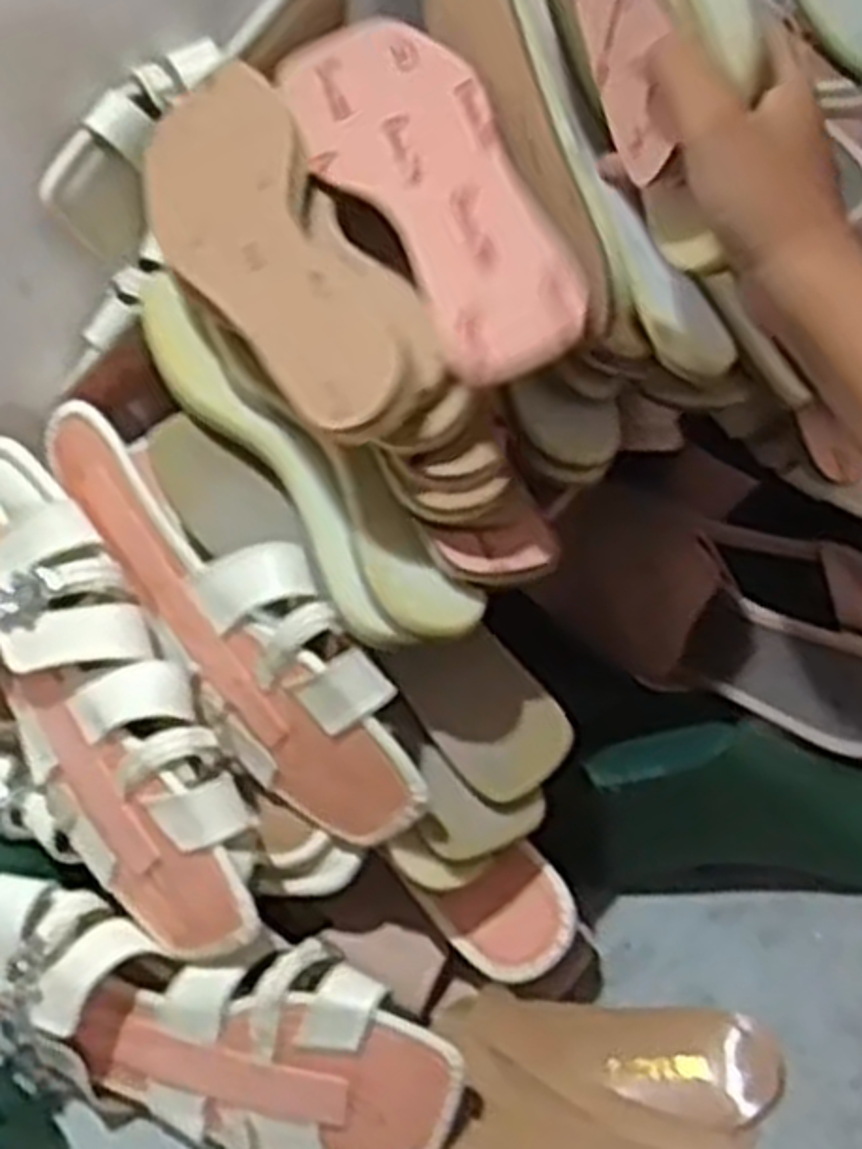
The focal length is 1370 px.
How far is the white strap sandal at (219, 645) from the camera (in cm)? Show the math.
Edges: (79, 401), (381, 848)
Real size ≈ 24.6 cm
Size in the image = √((381 - 79)² + (848 - 401)²) = 539 px
Depth = focal length · real size / size in the image = 1370 · 24.6 / 539 = 62.5 cm
